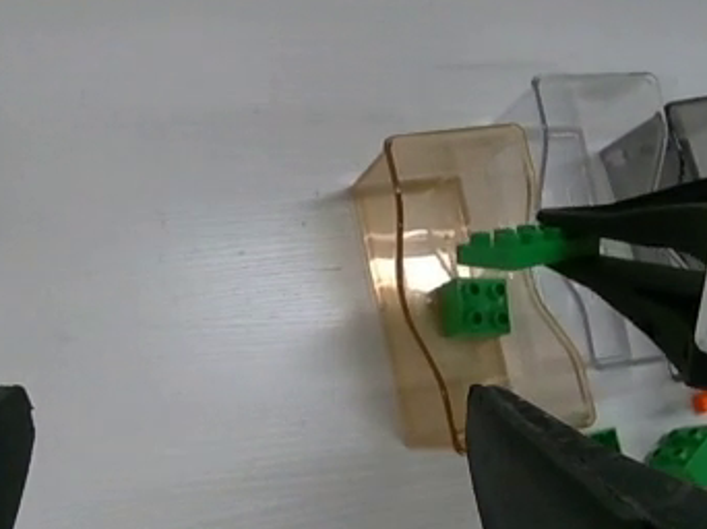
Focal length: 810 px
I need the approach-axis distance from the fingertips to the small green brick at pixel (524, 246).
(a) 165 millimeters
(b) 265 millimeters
(a)
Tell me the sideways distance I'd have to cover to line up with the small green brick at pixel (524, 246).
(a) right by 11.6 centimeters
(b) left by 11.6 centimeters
(a)
